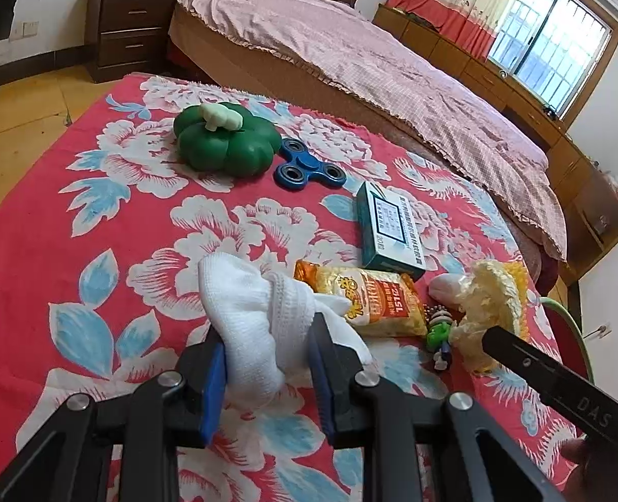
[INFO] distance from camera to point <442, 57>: 248.3 cm
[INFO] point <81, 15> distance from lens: 96.4 cm
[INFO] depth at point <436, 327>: 20.2 cm
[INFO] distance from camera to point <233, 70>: 105.8 cm
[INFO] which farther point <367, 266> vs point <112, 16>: point <112, 16>
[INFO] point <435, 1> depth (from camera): 229.7 cm
